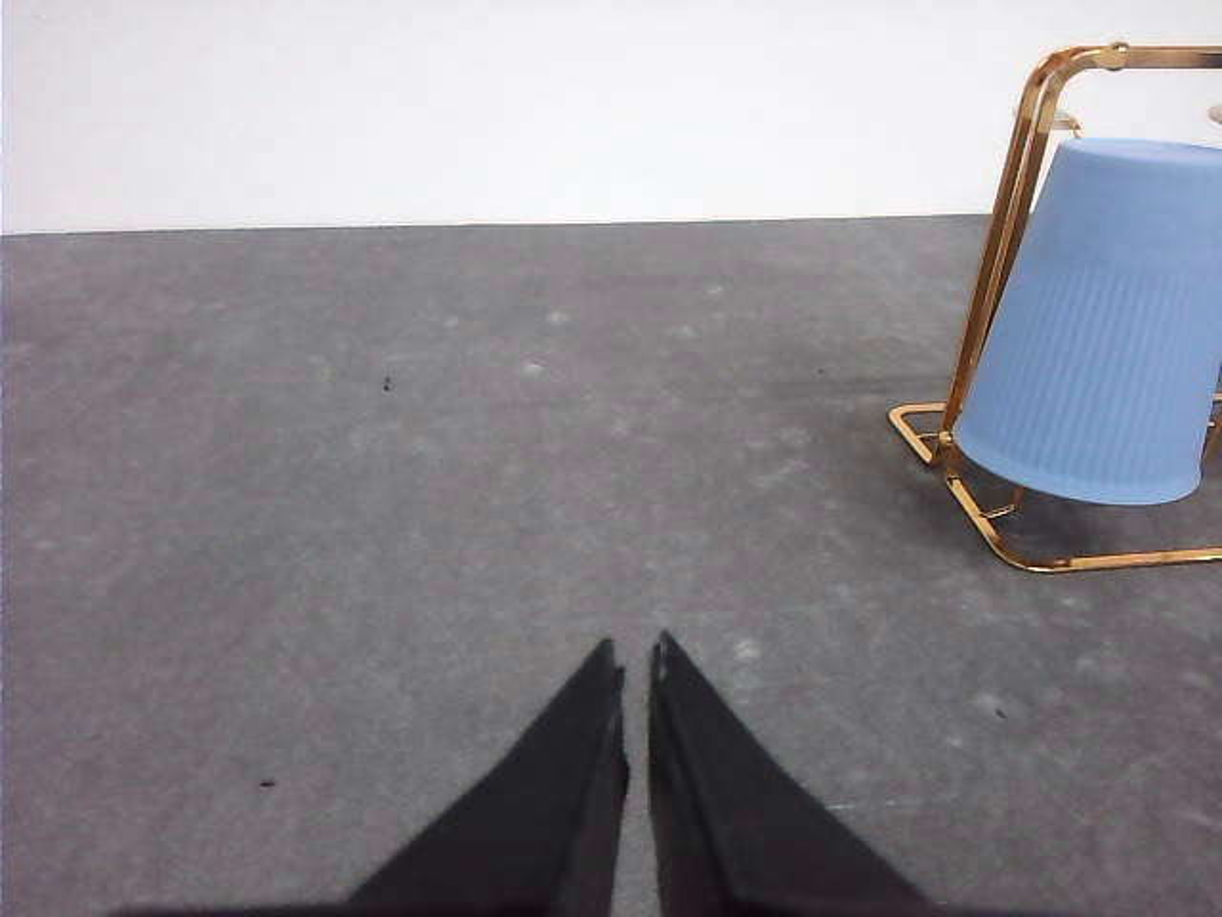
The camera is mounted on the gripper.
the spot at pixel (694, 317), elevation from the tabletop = 0 centimeters
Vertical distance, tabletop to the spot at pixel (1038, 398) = 7 centimeters
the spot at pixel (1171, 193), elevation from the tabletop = 14 centimeters
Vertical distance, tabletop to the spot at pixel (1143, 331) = 10 centimeters
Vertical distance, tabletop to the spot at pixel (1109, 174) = 15 centimeters
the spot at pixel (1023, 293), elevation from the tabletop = 10 centimeters
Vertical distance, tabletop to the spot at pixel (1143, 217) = 14 centimeters
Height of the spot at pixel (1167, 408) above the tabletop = 8 centimeters
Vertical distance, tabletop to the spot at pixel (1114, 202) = 14 centimeters
